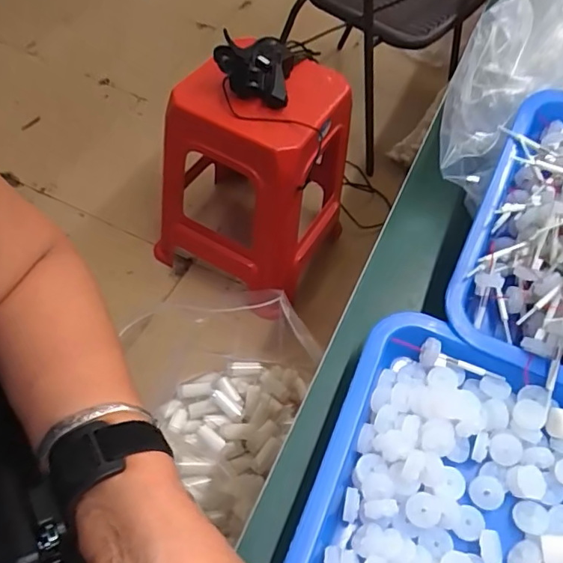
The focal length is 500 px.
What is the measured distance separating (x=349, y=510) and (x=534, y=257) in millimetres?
230

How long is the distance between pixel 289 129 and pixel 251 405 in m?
0.53

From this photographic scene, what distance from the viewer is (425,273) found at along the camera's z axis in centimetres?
45.8

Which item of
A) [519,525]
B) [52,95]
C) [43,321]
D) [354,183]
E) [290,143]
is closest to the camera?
[43,321]

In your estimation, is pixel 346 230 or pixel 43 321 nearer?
pixel 43 321

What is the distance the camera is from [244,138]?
0.94 metres

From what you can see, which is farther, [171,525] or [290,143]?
[290,143]

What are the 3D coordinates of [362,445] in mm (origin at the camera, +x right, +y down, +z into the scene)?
(55, 111, 334)

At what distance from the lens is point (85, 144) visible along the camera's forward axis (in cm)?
174.1

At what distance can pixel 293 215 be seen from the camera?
3.435 ft

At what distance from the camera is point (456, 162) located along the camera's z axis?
466 millimetres

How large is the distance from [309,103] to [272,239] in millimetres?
294

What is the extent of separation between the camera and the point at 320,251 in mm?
1368

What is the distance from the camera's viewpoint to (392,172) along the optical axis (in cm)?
161.7

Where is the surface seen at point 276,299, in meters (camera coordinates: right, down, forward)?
(-0.006, 0.022, 0.589)

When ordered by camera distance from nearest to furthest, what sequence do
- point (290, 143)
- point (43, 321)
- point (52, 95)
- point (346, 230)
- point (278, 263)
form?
1. point (43, 321)
2. point (290, 143)
3. point (278, 263)
4. point (346, 230)
5. point (52, 95)

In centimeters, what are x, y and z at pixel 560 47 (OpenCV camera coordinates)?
(24.5, -20.6, 45.2)

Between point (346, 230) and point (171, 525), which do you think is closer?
point (171, 525)

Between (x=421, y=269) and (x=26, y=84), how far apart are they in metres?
1.78

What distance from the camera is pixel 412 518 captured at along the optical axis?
12.24 inches

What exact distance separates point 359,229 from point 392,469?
1.14 m

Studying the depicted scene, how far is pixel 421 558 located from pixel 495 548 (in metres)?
0.05

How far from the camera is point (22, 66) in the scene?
1.76m
